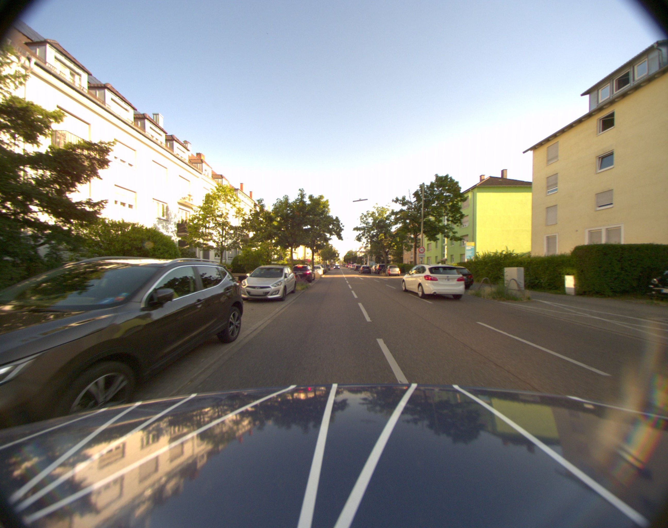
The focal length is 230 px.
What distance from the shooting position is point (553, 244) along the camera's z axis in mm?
20517

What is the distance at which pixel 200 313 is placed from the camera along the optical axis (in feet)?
11.5

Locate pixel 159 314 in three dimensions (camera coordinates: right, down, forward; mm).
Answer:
(-2033, 549, 2717)

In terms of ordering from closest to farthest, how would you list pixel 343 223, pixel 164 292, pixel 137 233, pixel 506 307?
1. pixel 164 292
2. pixel 506 307
3. pixel 137 233
4. pixel 343 223

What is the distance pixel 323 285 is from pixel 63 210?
48.1ft

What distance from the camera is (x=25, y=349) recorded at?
1.85 metres

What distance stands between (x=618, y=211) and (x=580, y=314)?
14.2 meters

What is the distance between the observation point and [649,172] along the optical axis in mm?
14000

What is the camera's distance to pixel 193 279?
3.69 meters

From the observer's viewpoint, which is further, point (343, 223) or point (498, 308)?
point (343, 223)

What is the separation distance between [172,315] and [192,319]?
0.34 m

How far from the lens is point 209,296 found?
392 cm

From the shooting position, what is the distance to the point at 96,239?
1092 centimetres

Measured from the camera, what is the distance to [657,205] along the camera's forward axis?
535 inches

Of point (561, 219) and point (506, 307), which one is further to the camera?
point (561, 219)

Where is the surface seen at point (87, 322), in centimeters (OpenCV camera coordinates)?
(-258, 58, 244)

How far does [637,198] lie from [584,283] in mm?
10119

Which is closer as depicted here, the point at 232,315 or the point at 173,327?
the point at 173,327

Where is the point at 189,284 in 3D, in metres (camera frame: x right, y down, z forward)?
(-2.20, 0.27, 3.54)

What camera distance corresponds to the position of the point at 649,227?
13.9m

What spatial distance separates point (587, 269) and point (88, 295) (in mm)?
15971

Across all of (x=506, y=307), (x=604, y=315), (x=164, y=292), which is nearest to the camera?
(x=164, y=292)

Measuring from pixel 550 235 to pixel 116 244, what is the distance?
31.0m
